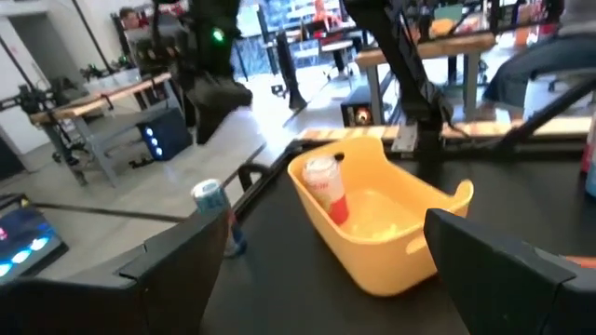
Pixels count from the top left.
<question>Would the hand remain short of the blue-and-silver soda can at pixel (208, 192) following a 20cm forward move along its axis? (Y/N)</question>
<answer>Y</answer>
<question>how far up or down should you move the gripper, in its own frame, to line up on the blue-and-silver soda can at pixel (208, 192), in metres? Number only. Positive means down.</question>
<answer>0.153</answer>
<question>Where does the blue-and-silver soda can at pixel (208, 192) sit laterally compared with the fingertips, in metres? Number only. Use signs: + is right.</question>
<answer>-0.169</answer>
